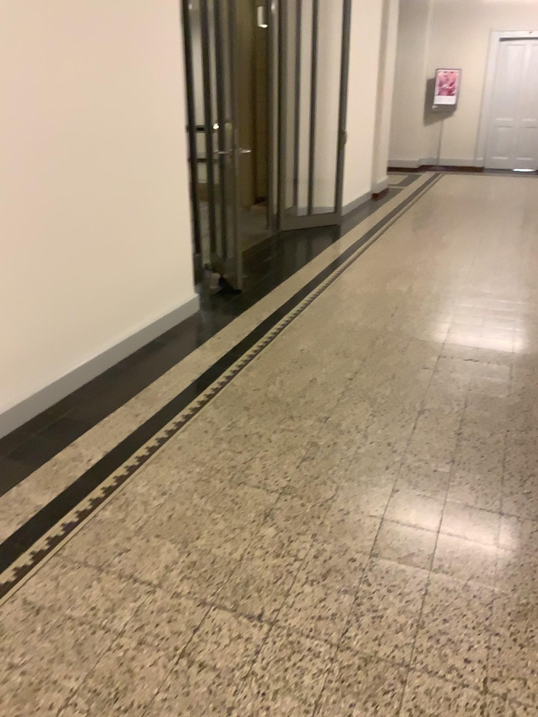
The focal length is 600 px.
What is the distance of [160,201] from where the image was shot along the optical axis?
371cm

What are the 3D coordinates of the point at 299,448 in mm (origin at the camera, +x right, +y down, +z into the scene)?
(142, 434, 2664)

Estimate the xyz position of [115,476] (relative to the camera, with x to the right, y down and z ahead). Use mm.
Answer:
(-629, 517, 2465)

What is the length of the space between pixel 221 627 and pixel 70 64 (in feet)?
8.28

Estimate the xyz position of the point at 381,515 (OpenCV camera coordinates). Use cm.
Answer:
(42, 62, 224)

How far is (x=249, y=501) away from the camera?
231cm

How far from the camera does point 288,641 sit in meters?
1.72

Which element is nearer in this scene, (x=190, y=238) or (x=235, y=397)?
(x=235, y=397)

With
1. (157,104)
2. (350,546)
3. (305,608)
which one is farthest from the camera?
(157,104)

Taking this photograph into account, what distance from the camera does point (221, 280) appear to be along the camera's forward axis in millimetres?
4664

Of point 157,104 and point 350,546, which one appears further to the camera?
point 157,104

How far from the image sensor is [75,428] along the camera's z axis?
282 cm

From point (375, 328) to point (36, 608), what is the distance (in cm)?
275

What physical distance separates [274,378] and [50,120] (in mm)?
1691

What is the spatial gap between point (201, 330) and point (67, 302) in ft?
3.56

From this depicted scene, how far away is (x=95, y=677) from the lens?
1611 millimetres

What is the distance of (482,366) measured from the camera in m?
3.43

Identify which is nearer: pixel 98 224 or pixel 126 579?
pixel 126 579

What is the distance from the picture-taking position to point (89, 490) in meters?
2.37

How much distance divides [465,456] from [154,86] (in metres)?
2.63

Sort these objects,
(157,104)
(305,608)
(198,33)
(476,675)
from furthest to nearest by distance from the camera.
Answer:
(198,33) → (157,104) → (305,608) → (476,675)

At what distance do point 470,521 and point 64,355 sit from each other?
6.87 ft

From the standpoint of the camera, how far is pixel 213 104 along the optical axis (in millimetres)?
4074
